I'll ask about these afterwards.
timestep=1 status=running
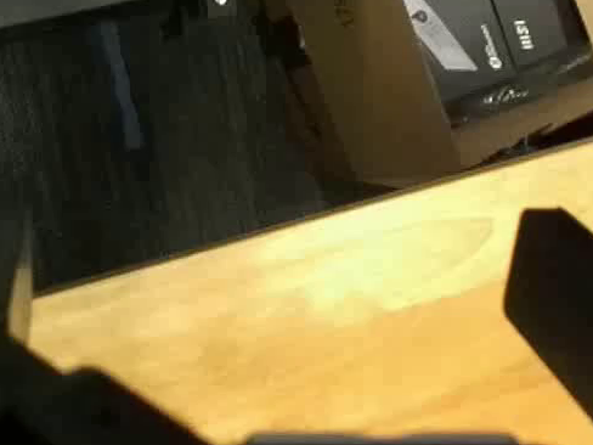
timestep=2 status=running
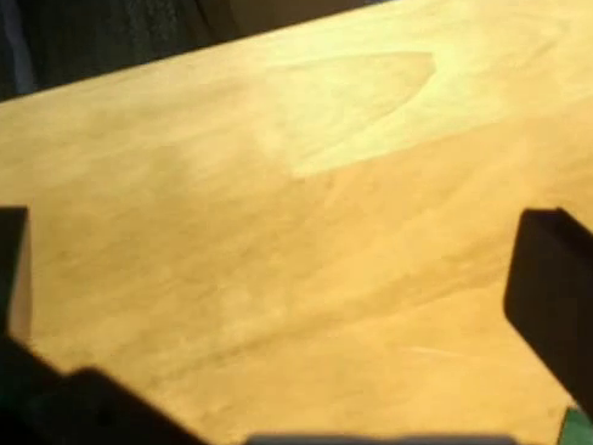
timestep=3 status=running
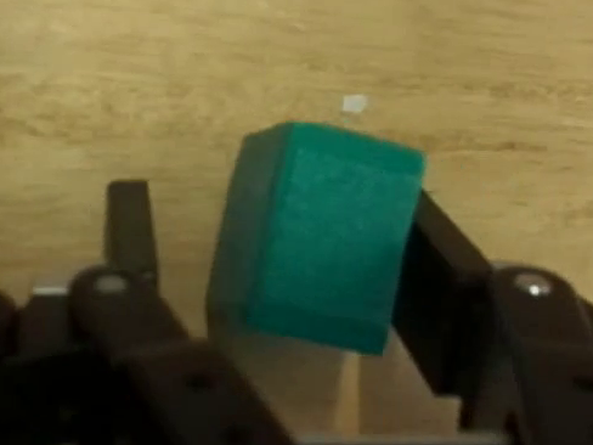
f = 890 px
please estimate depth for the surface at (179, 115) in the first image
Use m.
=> 1.32 metres from the camera.
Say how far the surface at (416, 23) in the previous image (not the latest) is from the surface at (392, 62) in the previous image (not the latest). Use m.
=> Roughly 0.02 metres in a straight line.
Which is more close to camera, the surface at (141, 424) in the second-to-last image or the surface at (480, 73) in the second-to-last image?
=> The surface at (141, 424) in the second-to-last image is closest.
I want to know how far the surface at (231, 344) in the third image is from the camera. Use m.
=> Close to 0.18 metres.
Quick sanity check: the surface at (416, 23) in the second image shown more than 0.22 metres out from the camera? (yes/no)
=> yes
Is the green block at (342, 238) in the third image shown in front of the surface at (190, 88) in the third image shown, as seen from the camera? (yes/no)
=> yes
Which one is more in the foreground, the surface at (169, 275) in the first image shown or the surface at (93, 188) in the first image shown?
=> The surface at (169, 275) in the first image shown, it seems.
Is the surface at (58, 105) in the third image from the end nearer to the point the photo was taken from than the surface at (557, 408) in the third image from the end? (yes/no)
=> no
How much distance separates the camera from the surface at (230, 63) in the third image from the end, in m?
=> Somewhere near 1.32 metres.
